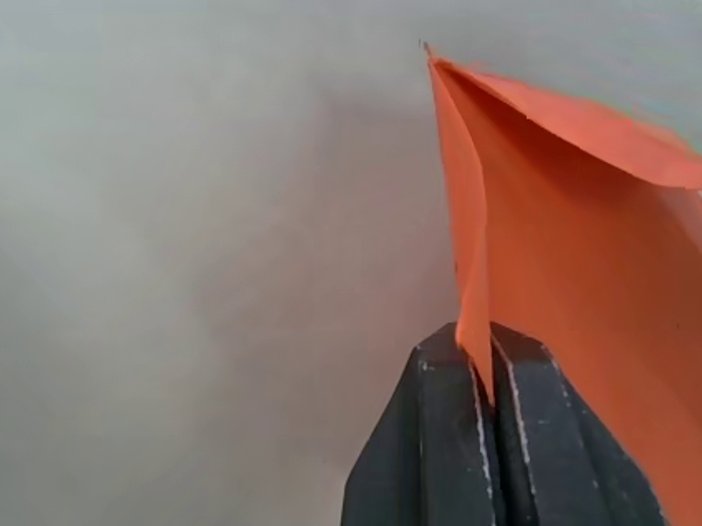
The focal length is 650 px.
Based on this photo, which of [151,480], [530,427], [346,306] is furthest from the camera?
[346,306]

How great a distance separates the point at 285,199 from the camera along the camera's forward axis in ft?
0.458

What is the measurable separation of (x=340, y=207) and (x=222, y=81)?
0.037 metres

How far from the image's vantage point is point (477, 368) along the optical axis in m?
0.073

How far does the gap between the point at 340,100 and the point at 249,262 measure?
0.051m

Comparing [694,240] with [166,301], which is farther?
[694,240]

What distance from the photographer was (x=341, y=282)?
0.443ft

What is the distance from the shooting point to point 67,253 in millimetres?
117

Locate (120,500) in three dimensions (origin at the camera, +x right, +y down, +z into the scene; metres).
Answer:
(-0.035, 0.036, 0.102)

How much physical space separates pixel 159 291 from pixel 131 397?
0.065ft

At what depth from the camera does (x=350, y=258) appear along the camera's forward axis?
139 millimetres

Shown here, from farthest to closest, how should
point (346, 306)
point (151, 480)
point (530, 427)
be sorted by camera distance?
point (346, 306) → point (151, 480) → point (530, 427)

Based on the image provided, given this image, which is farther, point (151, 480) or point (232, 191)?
point (232, 191)

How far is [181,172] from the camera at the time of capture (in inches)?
5.22

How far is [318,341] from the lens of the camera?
0.127 m

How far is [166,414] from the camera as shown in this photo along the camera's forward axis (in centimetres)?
11.0

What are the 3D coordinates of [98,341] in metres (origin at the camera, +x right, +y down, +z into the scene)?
(-0.041, 0.013, 0.112)

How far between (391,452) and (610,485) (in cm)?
2.2

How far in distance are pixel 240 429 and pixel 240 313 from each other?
22mm

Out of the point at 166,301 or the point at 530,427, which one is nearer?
the point at 530,427

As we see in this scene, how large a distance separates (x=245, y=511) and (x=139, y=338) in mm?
34

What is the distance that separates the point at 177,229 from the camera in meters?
0.127

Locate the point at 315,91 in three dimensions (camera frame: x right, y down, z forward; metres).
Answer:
(-0.008, -0.040, 0.156)
